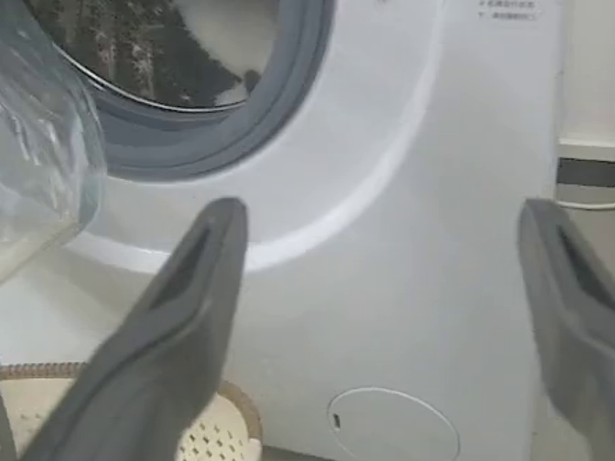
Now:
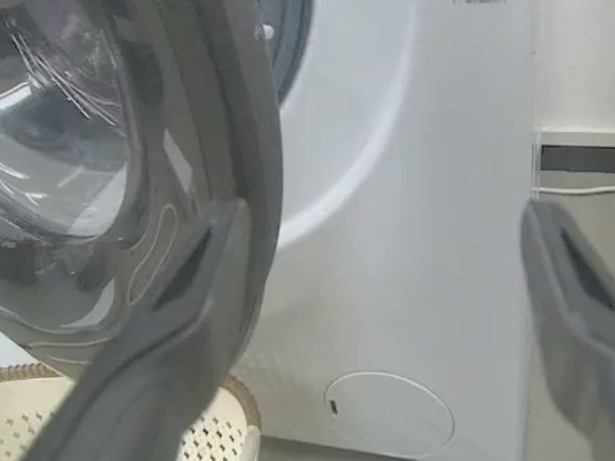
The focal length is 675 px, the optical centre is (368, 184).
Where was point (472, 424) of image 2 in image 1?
[479, 446]
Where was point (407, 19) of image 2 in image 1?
[431, 32]
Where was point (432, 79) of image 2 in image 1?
[454, 95]
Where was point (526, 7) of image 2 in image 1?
[556, 25]
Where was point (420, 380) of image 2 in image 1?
[427, 399]
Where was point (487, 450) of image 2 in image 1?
out of view
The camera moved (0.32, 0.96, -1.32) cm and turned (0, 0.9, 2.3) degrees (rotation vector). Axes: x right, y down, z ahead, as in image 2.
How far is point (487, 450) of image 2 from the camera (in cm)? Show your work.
Same point in image 1: out of view, so can't triangulate
Depth by eye ≈ 57.2 cm
